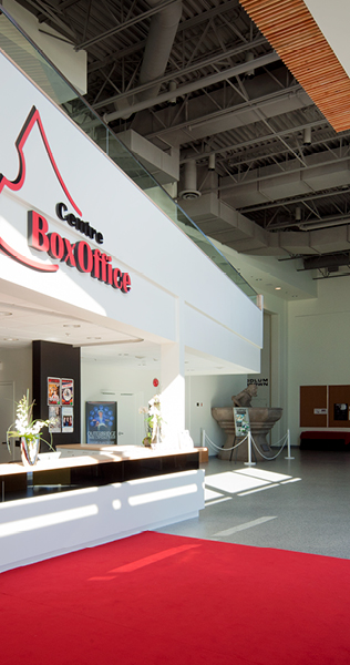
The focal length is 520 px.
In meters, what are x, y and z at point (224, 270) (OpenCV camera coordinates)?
(1.06, -1.33, 11.28)

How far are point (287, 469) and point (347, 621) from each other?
10734 mm

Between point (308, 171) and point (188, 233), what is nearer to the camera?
point (188, 233)

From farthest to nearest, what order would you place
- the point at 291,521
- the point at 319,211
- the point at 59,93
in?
the point at 319,211
the point at 291,521
the point at 59,93

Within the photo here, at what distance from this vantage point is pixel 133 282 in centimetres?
654

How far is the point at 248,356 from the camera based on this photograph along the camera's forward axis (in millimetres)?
13695

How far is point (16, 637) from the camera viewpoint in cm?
340

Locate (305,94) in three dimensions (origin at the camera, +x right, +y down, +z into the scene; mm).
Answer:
(2217, -4047, 8898)

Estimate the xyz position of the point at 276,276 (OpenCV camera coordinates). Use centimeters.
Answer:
(359, -198, 1850)

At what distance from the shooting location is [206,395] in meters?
18.3

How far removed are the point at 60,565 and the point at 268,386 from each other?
17.9 m

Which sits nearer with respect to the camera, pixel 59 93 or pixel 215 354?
pixel 59 93

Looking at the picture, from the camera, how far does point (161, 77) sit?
8523mm

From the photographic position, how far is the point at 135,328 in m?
6.66

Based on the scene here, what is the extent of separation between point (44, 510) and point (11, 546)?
1.57 feet

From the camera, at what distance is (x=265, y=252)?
54.9 feet

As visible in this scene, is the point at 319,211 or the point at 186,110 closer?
the point at 186,110

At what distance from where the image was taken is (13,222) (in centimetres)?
424

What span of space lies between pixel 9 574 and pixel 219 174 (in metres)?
11.2

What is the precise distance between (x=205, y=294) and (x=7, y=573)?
605 cm

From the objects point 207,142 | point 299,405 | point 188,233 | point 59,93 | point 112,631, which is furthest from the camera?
point 299,405

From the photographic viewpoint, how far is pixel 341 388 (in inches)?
848

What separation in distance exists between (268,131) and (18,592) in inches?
405
